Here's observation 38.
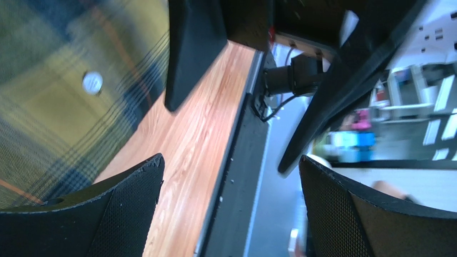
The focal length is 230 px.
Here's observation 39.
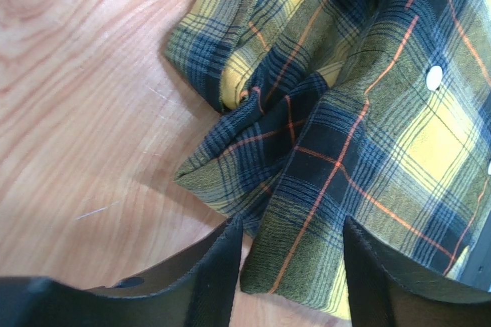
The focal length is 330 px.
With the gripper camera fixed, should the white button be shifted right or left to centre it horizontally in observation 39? Left
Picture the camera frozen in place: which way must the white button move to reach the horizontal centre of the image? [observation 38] Right
